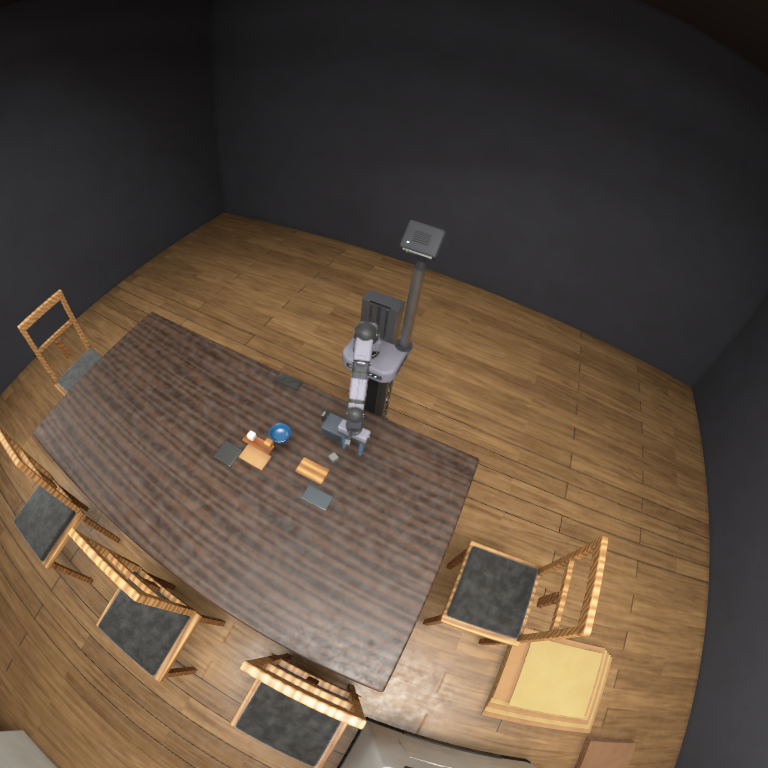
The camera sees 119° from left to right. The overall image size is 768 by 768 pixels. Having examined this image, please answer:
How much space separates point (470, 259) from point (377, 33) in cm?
253.3

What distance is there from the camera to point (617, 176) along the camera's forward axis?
242.8 centimetres

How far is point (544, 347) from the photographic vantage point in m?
3.418

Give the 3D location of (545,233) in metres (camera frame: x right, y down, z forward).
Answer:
(1.557, -1.451, 3.144)

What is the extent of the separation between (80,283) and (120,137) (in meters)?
1.598

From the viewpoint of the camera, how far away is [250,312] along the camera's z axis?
328.3 centimetres

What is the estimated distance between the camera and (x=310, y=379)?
2.858 m

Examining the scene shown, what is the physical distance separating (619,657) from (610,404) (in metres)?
2.223

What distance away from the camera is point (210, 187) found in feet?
13.500

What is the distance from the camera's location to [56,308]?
2723 millimetres

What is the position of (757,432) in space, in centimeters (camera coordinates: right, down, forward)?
(325.3, 42.2, 203.7)

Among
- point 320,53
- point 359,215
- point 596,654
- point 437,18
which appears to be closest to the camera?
point 596,654

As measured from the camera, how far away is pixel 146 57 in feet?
7.095

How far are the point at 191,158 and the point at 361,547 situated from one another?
4667 mm

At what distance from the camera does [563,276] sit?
11.033 ft

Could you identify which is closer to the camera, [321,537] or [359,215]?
[321,537]

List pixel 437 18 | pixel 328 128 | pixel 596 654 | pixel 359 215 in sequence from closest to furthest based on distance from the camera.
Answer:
pixel 596 654, pixel 437 18, pixel 328 128, pixel 359 215

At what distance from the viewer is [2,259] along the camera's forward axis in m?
1.910

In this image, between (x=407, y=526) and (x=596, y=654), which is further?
(x=596, y=654)

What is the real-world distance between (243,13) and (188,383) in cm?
407.6

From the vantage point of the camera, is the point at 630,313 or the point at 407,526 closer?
the point at 407,526

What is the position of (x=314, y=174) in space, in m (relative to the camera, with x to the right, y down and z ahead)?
(-0.786, -2.370, 3.689)

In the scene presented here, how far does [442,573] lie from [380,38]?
4307mm
